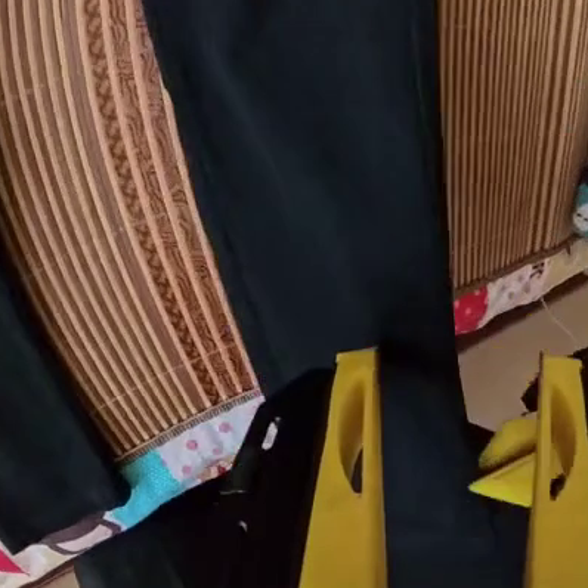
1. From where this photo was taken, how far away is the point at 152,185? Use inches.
9
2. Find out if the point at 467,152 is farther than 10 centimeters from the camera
Yes.
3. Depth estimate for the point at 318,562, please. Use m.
0.06
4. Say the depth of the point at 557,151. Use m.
0.32
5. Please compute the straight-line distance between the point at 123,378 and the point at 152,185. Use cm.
11
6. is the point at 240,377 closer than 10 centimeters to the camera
No.
